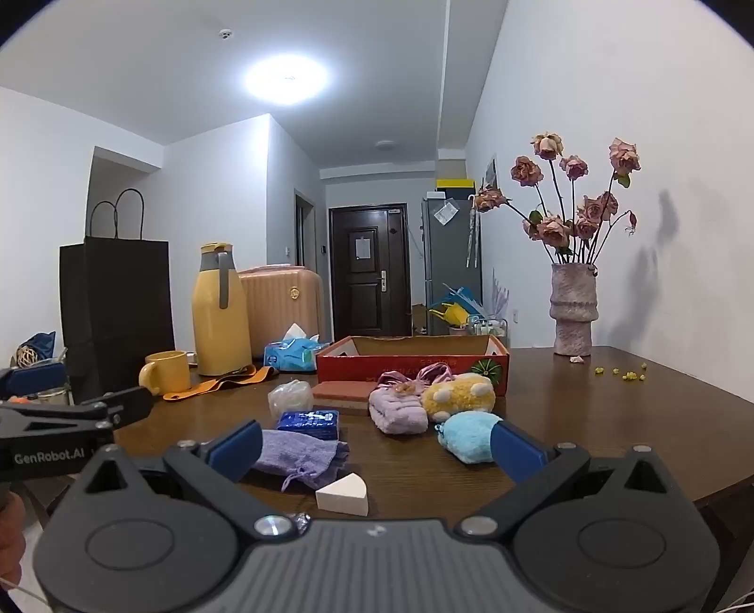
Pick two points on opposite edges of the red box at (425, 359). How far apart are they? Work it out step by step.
True size ≈ 33.0 cm
Edges: (319, 351), (508, 366)
Size in the image = √((508 − 319)² + (366 − 351)²) = 190 px
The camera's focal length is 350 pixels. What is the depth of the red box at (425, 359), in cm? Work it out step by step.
Depth = focal length × true size ÷ size in the image = 350 × 33.0 ÷ 190 = 60.8 cm
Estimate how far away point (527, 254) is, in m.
1.780
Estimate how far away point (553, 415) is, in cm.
44.7
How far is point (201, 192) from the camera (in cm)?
294.3
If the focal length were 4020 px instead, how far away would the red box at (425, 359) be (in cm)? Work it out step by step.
Depth = focal length × true size ÷ size in the image = 4020 × 33.0 ÷ 190 = 698.2 cm
